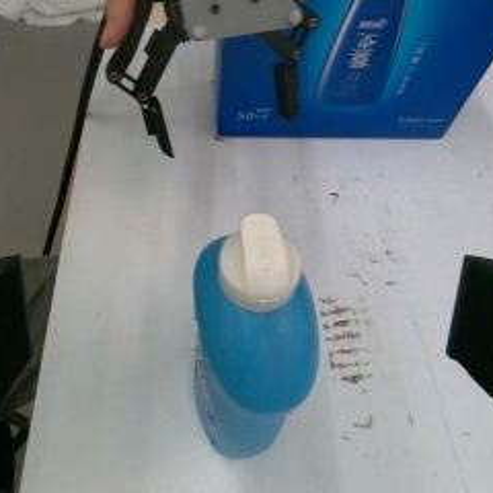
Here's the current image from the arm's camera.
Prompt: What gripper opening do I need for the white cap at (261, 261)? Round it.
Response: Measured across, the white cap at (261, 261) comes to 3 cm.

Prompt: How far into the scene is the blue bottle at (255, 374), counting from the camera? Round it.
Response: From the viewpoint of this photo, the blue bottle at (255, 374) is 18 cm away.

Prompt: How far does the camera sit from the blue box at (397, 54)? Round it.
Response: In camera coordinates, the blue box at (397, 54) has a depth of 40 cm.

